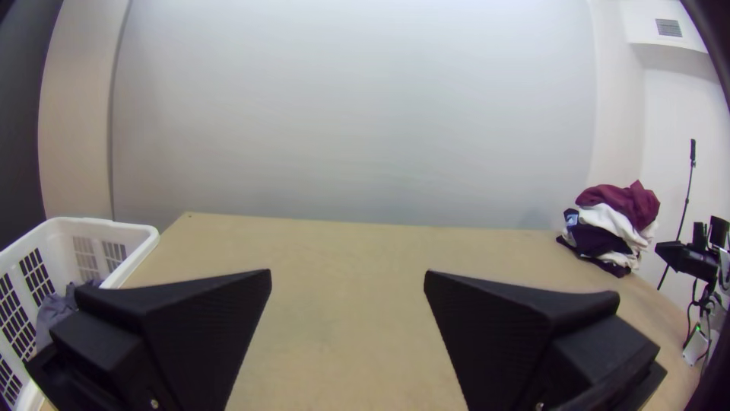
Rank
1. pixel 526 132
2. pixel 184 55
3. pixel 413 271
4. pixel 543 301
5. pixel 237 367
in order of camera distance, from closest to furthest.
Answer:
pixel 543 301 < pixel 237 367 < pixel 413 271 < pixel 184 55 < pixel 526 132

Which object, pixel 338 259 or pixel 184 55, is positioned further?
pixel 184 55

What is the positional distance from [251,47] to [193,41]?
0.173 metres

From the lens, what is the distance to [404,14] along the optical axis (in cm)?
54.6

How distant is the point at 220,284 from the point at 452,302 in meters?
0.077

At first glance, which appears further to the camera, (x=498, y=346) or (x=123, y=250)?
(x=123, y=250)

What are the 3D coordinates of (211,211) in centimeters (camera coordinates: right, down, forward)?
(-37.3, 0.4, 66.0)

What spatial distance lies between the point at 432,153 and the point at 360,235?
376mm

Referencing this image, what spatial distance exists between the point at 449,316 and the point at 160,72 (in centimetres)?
80.5

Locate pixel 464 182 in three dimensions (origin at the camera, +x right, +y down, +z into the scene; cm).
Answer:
(35.5, -8.5, 73.5)

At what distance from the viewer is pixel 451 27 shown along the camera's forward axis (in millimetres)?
565

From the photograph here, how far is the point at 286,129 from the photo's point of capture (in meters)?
0.620

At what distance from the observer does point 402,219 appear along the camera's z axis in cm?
74.7

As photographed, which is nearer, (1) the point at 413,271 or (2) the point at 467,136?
(1) the point at 413,271

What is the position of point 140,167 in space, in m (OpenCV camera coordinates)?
(-0.601, -0.124, 0.583)

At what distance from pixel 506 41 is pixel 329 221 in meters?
0.777

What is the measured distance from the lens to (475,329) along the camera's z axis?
0.068m

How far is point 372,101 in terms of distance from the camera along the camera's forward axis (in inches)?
24.59

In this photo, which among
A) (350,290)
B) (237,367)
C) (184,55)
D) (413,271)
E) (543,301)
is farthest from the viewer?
(184,55)

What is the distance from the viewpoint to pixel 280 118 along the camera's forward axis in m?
0.608

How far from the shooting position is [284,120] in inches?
24.09

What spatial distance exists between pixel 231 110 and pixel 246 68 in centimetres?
11.5

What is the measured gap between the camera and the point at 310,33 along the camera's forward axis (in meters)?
0.542
